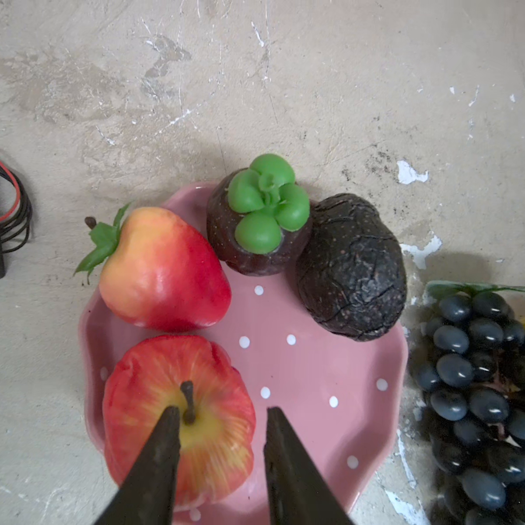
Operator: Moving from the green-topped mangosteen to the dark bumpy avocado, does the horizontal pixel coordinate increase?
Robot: yes
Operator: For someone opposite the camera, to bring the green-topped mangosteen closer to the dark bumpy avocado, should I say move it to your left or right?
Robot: left
